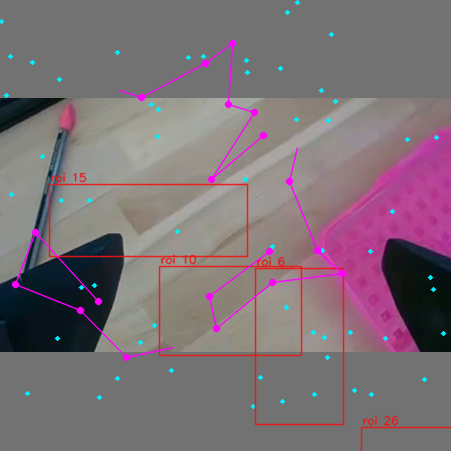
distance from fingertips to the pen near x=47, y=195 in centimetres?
24.6
